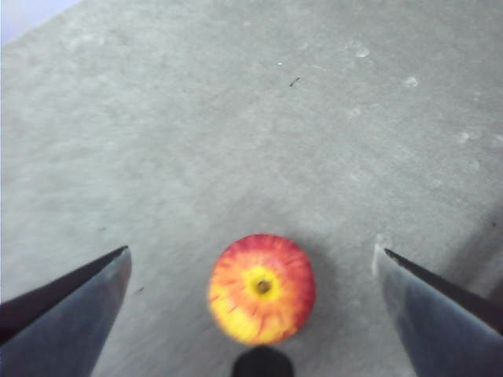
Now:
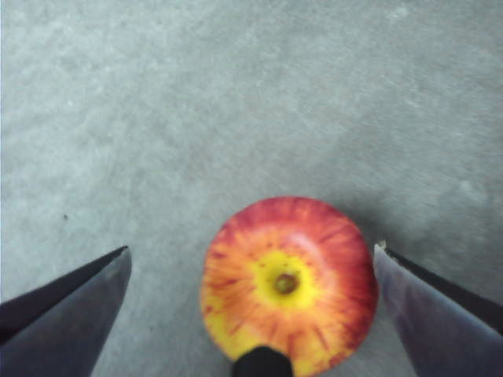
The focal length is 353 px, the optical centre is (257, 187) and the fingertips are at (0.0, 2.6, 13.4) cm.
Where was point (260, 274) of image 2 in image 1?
[249, 279]
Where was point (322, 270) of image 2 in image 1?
[285, 280]
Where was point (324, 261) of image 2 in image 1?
[286, 276]
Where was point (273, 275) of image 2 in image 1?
[256, 280]
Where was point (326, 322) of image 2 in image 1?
[284, 310]
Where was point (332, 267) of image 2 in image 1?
[290, 279]
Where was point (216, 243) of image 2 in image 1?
[224, 258]
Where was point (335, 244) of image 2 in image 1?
[294, 266]
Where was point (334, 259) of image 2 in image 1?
[292, 275]
